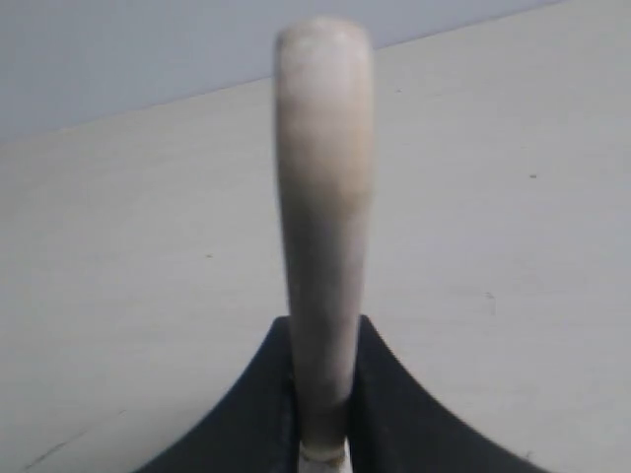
Q: quick check: the point at (551,276) or the point at (27,386) closer to cam?
Options: the point at (551,276) | the point at (27,386)
A: the point at (551,276)
Q: Distance from the point at (551,276) to the point at (297,392)?
Options: 211 mm | 387 mm
A: 211 mm
Q: How much distance separates the camera from the point at (61,435)?
Options: 497 mm | 282 mm
A: 282 mm
Q: Of the point at (244,45) and the point at (561,391), is the latter farther from the camera?
Options: Yes | No
A: No
Q: So how far away from us is the point at (297,392) in this picture?
Options: 45 mm | 90 mm
A: 90 mm
